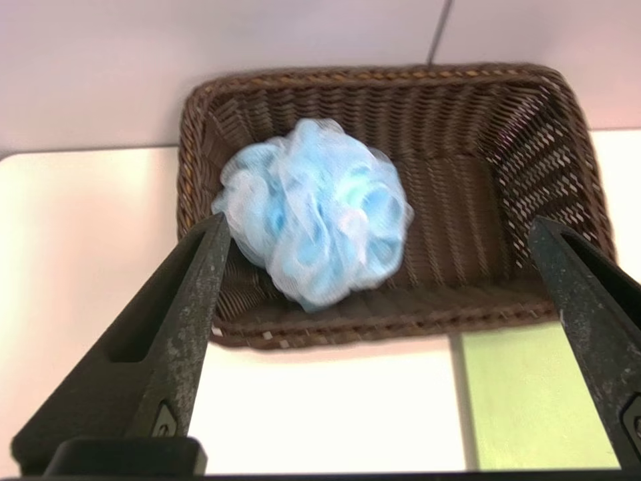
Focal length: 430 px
Query: What's the spatial distance between point (579, 61) and point (153, 51)?
[A] 4.0 inches
[B] 12.8 inches
[C] 2.2 inches
[D] 7.1 inches
Result: B
Query: I'd like to know the distance between point (312, 302) and point (319, 401).
[A] 2.1 inches
[B] 7.4 inches
[C] 4.0 inches
[D] 13.8 inches
Result: C
Query: Camera distance of point (340, 289)?
[A] 4.2 inches
[B] 12.0 inches
[C] 7.1 inches
Result: B
Query: How much distance lies between point (340, 289) and point (21, 161), point to point?
[A] 6.5 inches
[B] 29.7 inches
[C] 13.9 inches
[D] 3.1 inches
Result: C
Query: Find the distance between point (319, 401) and the camera.
[A] 28.8 inches
[B] 58.6 inches
[C] 7.0 inches
[D] 14.2 inches
Result: D
Query: If I'm looking through this camera, how far away is point (21, 161)?
[A] 9.6 inches
[B] 17.2 inches
Result: B
